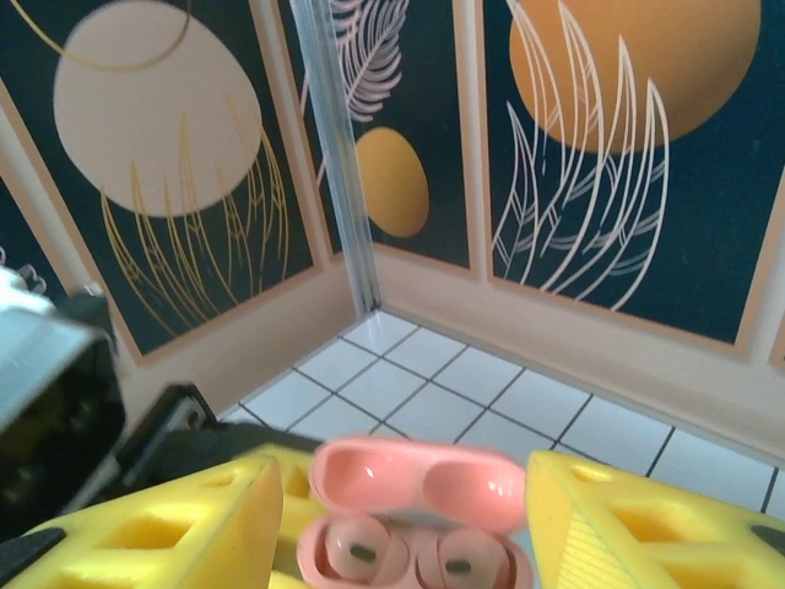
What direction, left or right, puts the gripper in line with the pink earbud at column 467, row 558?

Right, no doubt.

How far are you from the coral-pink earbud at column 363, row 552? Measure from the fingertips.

3.9 centimeters away.

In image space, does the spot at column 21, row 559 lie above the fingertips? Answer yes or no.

No.

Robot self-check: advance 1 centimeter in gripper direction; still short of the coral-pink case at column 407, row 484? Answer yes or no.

Yes

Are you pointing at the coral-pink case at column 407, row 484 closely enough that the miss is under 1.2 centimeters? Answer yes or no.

No

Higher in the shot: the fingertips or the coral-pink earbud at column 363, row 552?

The fingertips are higher in the shot.

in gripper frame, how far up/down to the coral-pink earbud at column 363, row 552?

Go 3.6 centimeters down.

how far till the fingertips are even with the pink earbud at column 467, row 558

Still 0.8 centimeters.

